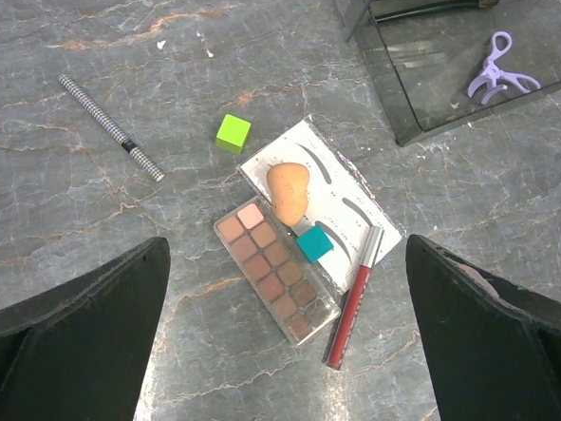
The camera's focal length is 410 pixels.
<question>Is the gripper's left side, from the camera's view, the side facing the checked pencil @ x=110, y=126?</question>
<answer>yes</answer>
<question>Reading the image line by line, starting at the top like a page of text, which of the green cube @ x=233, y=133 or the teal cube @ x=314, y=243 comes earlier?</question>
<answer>the green cube</answer>
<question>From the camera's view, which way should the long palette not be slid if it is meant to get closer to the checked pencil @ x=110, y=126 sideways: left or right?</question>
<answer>right</answer>
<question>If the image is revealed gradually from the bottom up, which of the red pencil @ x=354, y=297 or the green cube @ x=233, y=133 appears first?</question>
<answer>the red pencil</answer>
